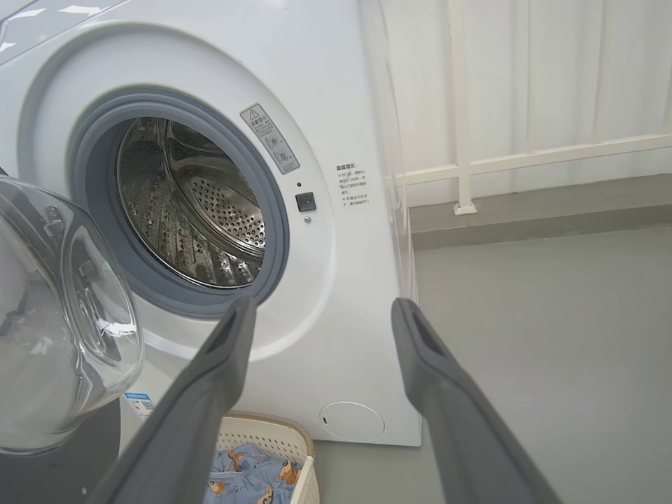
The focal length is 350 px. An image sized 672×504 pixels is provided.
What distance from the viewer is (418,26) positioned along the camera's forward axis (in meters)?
0.928

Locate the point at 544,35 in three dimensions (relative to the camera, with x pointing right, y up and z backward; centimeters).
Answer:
(54.6, 56.9, -90.6)

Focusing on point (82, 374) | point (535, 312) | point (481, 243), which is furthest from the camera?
point (481, 243)

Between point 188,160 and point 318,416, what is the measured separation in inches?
22.58

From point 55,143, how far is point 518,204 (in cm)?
119.1

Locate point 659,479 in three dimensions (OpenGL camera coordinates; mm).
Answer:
(440, -308, -462)

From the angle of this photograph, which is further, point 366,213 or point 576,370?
point 576,370

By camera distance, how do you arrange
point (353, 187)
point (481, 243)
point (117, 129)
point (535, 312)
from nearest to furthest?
point (353, 187), point (117, 129), point (535, 312), point (481, 243)

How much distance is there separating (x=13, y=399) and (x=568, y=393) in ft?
2.494

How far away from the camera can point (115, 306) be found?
33.5 centimetres

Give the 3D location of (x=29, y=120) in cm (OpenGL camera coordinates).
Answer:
(-39.3, 17.0, -39.7)

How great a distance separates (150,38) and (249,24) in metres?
0.117

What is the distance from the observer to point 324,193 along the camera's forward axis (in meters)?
0.384

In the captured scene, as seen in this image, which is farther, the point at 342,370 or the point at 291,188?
the point at 342,370

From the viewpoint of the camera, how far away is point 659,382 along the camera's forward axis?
59.1 cm

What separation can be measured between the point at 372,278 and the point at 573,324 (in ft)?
1.946

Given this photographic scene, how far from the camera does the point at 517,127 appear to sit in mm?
1030

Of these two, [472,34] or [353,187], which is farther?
[472,34]

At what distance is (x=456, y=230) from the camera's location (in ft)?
3.598

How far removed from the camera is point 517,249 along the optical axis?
41.54 inches

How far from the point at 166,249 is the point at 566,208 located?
1108mm

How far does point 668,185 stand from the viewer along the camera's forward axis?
1.037m

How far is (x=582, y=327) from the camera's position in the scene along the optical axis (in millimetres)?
739
